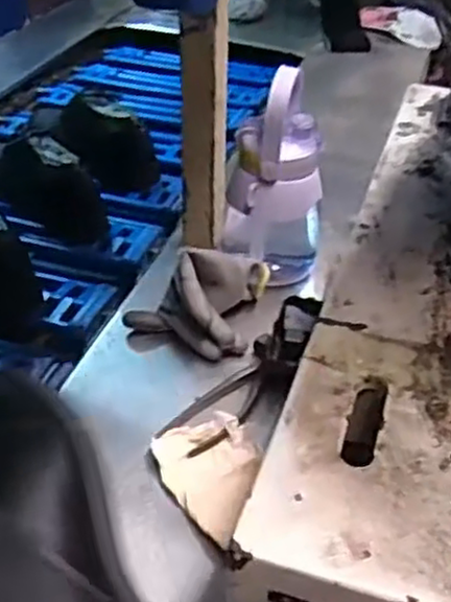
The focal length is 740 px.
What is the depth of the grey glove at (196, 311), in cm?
76.4
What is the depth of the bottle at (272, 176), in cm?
79.8
